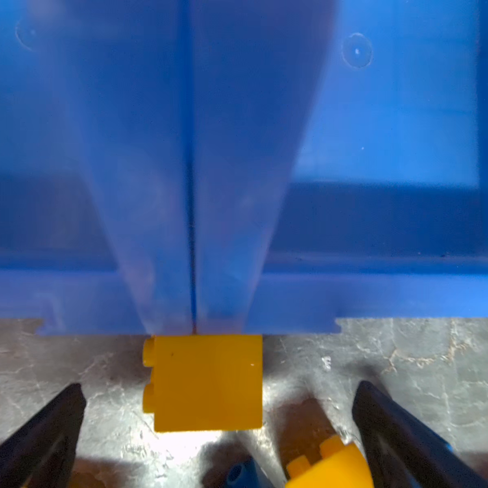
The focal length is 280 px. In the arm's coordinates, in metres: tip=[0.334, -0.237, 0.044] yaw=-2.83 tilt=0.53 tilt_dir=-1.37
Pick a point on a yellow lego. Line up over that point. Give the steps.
Yellow lego: pixel (203, 390)
Going straight down, the gripper lands at: (215, 393)
Offset right in the image ≈ -0.004 m
Offset up in the image ≈ 0.001 m
Image right, in the arm's axes = (cos(yaw), sin(yaw)) = (cos(-2.83), sin(-2.83)) = (-0.952, -0.307)
Image up, in the arm's axes = (-sin(yaw), cos(yaw)) = (0.307, -0.952)
Move = offset right × image right + offset up × image up = -0.004 × (-0.952, -0.307) + 0.001 × (0.307, -0.952) = (0.004, 0.000) m
Target = tip + move = (0.334, -0.237) + (0.004, 0.000) = (0.338, -0.237) m
Length of the move = √(0.004² + 0.000²) = 0.004 m
Lined up to begin with (within 0.02 m)? 0.004 < 0.02, so yes
